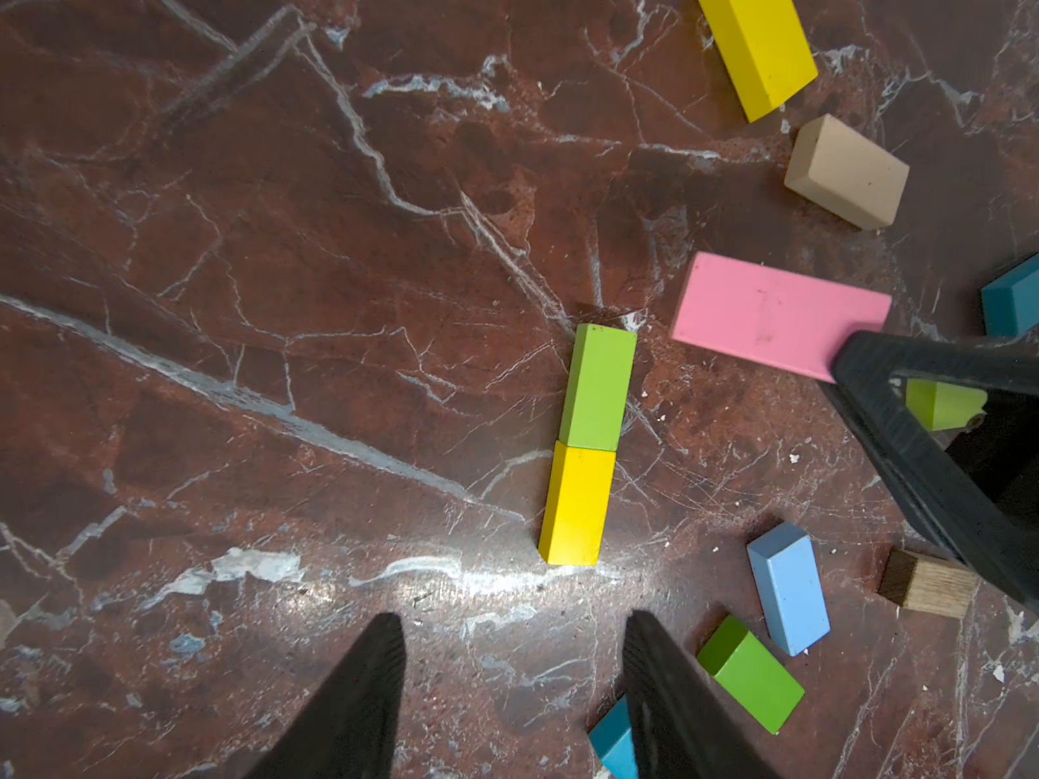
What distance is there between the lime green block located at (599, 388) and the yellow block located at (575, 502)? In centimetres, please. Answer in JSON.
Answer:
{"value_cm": 4.8}
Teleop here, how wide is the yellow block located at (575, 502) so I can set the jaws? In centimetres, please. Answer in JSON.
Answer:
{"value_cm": 2.8}
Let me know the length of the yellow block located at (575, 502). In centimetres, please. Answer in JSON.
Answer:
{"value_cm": 4.9}
